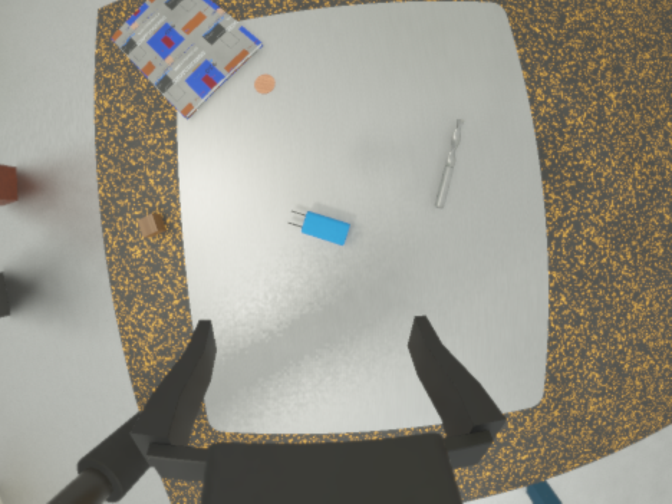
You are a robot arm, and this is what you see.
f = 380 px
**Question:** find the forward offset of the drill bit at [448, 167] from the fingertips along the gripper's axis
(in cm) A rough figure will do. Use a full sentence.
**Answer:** Ignoring sideways offset, the drill bit at [448, 167] is ahead of the fingertips along the tool axis by 24 centimeters.

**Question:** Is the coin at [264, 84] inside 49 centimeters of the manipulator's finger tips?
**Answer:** yes

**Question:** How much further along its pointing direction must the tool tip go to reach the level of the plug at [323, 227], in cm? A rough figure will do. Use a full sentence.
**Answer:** The axial distance from the jaws to the plug at [323, 227] is 21 centimeters.

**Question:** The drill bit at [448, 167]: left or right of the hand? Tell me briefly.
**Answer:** The drill bit at [448, 167] lies to the gripper's right.

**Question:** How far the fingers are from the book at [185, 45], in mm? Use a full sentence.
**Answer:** The straight-line distance between the gripper tips and the book at [185, 45] is 406 millimeters.

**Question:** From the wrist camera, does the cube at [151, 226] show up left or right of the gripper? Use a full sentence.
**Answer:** The side of the gripper that the cube at [151, 226] is on is the left.

